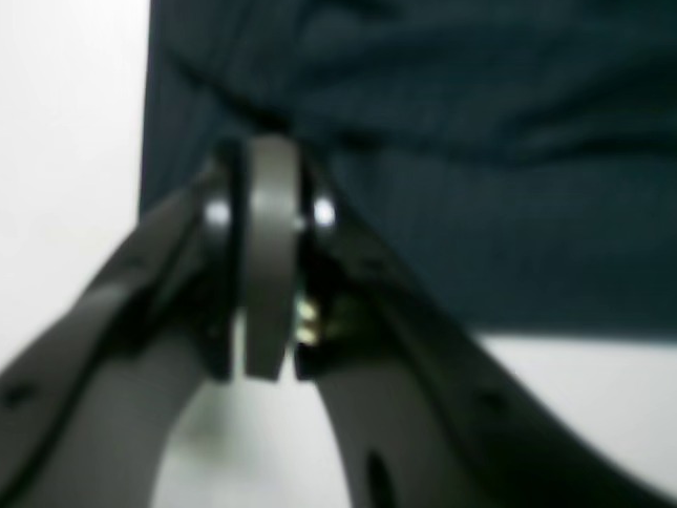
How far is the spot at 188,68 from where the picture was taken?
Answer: about 161 millimetres
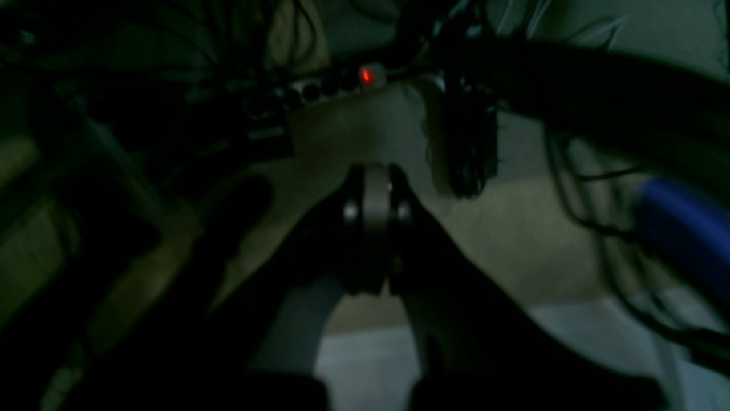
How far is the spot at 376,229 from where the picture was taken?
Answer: about 95 millimetres
